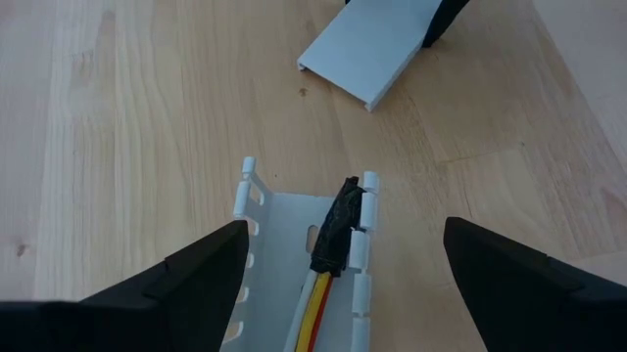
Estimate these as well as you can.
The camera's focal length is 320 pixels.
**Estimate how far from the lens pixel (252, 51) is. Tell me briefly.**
Along the camera's viewing axis, pixel (252, 51) is 19.6 centimeters out.

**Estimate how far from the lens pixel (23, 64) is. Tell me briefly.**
Along the camera's viewing axis, pixel (23, 64) is 20.9 centimeters out.

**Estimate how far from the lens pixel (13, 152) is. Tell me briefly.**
Along the camera's viewing axis, pixel (13, 152) is 18.8 centimeters out.

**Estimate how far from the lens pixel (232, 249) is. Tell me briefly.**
Along the camera's viewing axis, pixel (232, 249) is 8.8 centimeters out.

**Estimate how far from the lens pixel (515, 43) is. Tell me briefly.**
Along the camera's viewing axis, pixel (515, 43) is 18.1 centimeters out.

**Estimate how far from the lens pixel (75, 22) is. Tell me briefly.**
Along the camera's viewing axis, pixel (75, 22) is 21.7 centimeters out.

